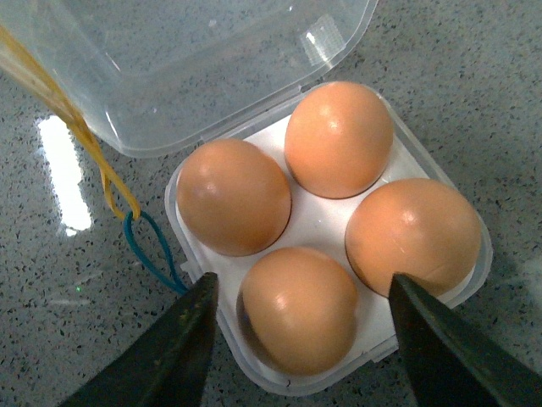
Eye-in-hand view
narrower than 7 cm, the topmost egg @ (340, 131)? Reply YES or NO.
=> YES.
